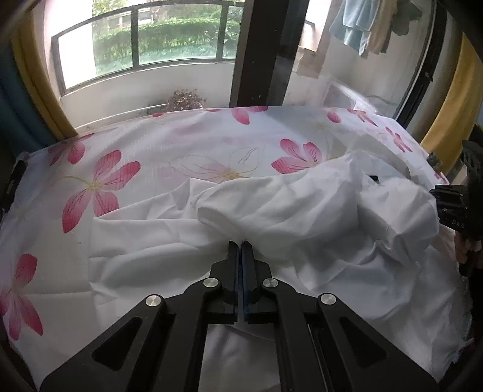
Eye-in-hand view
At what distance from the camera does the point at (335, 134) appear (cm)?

27.2 cm.

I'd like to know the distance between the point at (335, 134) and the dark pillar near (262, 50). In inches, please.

7.5 in.

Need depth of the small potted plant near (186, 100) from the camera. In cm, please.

125.1 cm.

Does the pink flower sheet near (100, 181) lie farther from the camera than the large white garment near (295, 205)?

Yes.

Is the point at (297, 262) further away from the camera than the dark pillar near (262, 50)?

No.

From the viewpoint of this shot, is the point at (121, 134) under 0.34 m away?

Yes.

